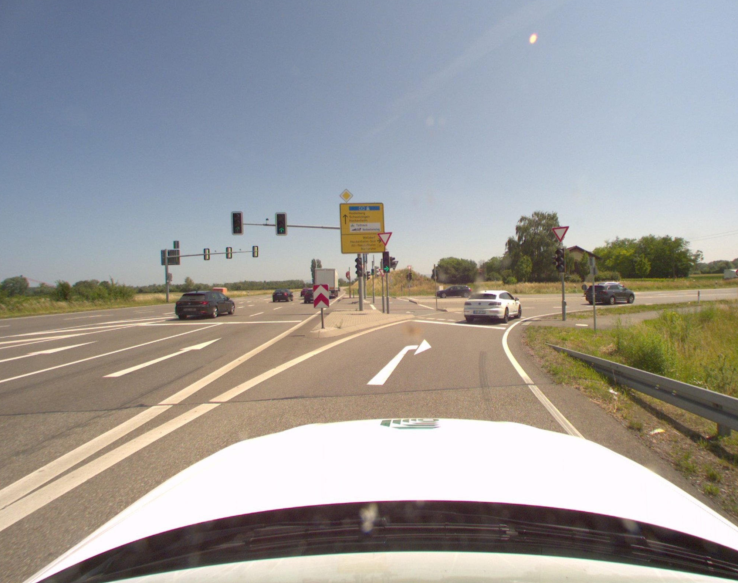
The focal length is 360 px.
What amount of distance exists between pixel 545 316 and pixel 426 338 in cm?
1068

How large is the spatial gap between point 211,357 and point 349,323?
615 cm

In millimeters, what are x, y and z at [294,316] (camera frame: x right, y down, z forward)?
(-3923, 1328, 19976)

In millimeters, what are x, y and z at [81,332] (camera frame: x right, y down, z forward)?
(-10358, 1470, 14284)

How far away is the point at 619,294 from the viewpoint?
2700 centimetres

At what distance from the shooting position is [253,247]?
4420 centimetres

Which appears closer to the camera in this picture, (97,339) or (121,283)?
(97,339)

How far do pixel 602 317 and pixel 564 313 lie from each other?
75.6 inches

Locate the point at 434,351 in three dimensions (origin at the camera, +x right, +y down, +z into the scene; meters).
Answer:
(1.56, 1.38, 8.24)

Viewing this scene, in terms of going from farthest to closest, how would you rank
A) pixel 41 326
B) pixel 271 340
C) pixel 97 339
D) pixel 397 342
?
pixel 41 326, pixel 97 339, pixel 271 340, pixel 397 342

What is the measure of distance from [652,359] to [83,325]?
68.8ft

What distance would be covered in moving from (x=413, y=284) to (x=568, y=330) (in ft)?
193

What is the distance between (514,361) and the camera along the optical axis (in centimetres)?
690

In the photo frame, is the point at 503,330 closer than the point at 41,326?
Yes

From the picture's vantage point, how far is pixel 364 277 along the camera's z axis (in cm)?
4445

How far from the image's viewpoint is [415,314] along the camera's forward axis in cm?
2019

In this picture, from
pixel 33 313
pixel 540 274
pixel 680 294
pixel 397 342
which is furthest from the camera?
pixel 540 274

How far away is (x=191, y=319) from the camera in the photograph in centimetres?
1962

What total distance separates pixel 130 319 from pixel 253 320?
7181 mm

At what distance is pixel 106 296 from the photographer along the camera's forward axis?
3712 centimetres

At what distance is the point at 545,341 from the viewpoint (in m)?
9.39

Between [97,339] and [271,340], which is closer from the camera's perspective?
[271,340]

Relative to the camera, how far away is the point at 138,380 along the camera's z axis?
6.74 meters
